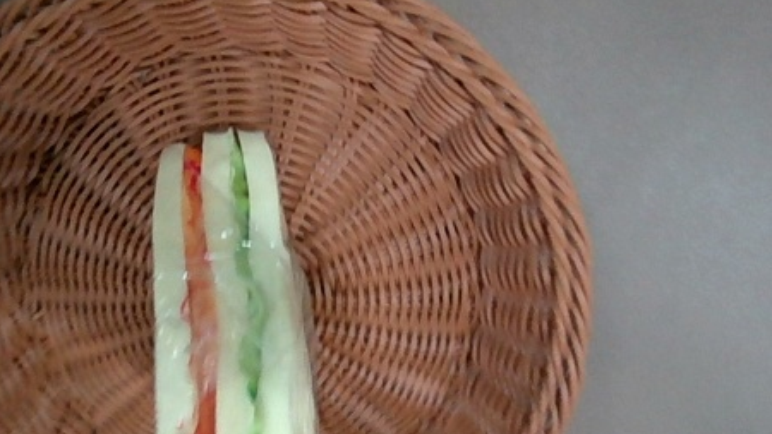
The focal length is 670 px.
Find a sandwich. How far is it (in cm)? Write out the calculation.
Position in the image: (225, 330)
Opposite edges: (154, 329), (305, 327)
Size in the image = √((305 − 154)² + (329 − 327)²) = 151 px
Real size ≈ 5.2 cm
Depth = focal length × real size / size in the image = 670 × 5.2 / 151 = 23.1 cm
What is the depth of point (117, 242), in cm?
30.4
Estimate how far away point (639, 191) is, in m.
0.31
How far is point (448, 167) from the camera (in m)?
0.29
